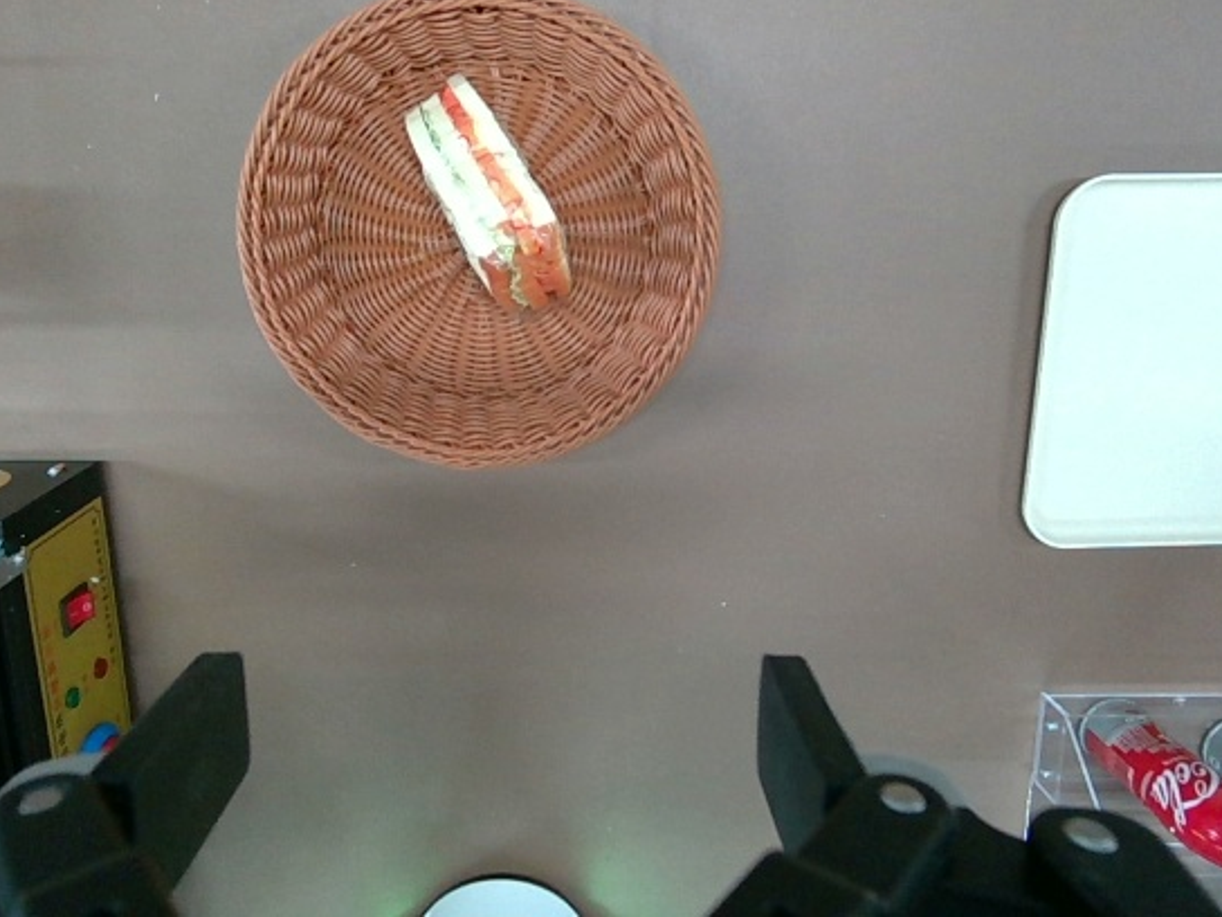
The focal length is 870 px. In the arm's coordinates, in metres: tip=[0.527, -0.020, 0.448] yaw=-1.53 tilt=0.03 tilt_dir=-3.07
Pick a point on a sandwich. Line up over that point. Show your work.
Sandwich: at (490, 196)
Spot straight below the gripper: (552, 339)
Error right in the picture ≈ -0.030 m
Error up in the picture ≈ 0.091 m
Picture right, in the arm's axes = (cos(yaw), sin(yaw)) = (cos(-1.53), sin(-1.53)) = (0.041, -0.999)
Picture up, in the arm's axes = (-sin(yaw), cos(yaw)) = (0.999, 0.041)
Move = error right × picture right + error up × picture up = -0.030 × (0.041, -0.999) + 0.091 × (0.999, 0.041) = (0.090, 0.034) m
Goal = tip + move = (0.527, -0.020) + (0.090, 0.034) = (0.617, 0.014) m
Length of the move = √(0.090² + 0.034²) = 0.096 m
Lined up before the move (within 0.02 m)? 0.096 ≥ 0.02, so no
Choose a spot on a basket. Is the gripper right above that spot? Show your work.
Basket: at (299, 288)
Spot straight below the gripper: (552, 339)
Error right in the picture ≈ -0.160 m
Error up in the picture ≈ 0.037 m
Picture right, in the arm's axes = (cos(yaw), sin(yaw)) = (cos(-1.53), sin(-1.53)) = (0.041, -0.999)
Picture up, in the arm's axes = (-sin(yaw), cos(yaw)) = (0.999, 0.041)
Move = error right × picture right + error up × picture up = -0.160 × (0.041, -0.999) + 0.037 × (0.999, 0.041) = (0.030, 0.161) m
Goal = tip + move = (0.527, -0.020) + (0.030, 0.161) = (0.557, 0.141) m
Length of the move = √(0.030² + 0.161²) = 0.164 m
Lined up (within 0.02 m)? 0.164 ≥ 0.02, so no
